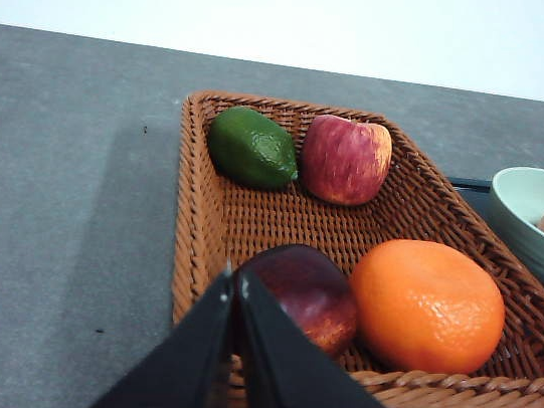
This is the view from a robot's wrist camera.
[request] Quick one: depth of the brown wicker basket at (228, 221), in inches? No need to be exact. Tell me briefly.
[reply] Roughly 13 in from the viewpoint.
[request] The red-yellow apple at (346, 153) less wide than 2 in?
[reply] No
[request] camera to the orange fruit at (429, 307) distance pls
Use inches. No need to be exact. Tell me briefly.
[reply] 9 in.
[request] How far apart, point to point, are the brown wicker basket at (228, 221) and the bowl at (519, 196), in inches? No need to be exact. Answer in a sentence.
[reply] They're about 10 in apart.
